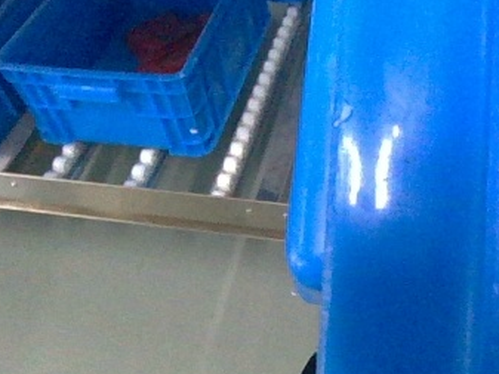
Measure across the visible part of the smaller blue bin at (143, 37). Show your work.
True size ≈ 37.8 cm
Endpoints: (24, 26), (259, 49)
Apparent size = √((259 − 24)² + (49 − 26)²) = 236 px
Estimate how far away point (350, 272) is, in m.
0.064
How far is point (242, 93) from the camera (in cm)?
108.6
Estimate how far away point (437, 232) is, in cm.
6.4
